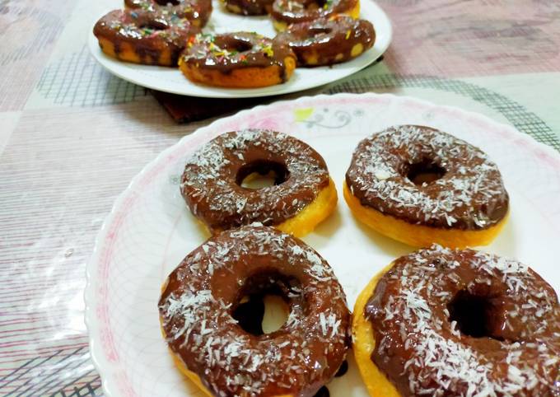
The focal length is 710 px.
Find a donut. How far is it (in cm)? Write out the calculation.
Location: (426, 188)
Edges: (350, 166), (506, 211)
Size in pixels = √((506 − 350)² + (211 − 166)²) = 162 px
True size ≈ 7.8 cm
Depth = focal length × true size / size in pixels = 710 × 7.8 / 162 = 34.2 cm
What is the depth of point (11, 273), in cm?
36.3
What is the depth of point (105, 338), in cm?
30.2
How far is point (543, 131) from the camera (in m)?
0.442
